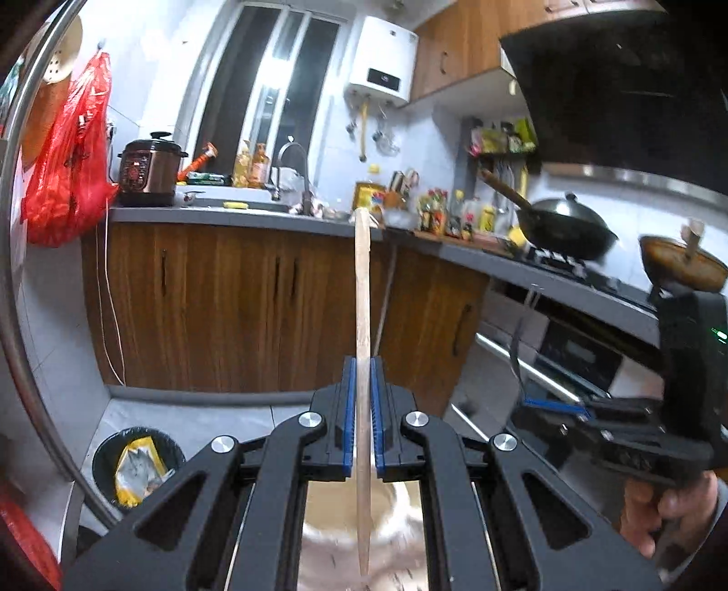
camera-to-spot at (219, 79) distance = 109.5 cm.
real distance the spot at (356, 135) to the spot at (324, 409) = 161.3 cm.
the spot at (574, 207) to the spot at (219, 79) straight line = 182.2 cm.
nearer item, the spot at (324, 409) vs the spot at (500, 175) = The spot at (324, 409).
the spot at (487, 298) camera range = 64.8 cm.
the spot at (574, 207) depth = 56.3 cm.
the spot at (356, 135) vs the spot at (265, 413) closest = The spot at (265, 413).
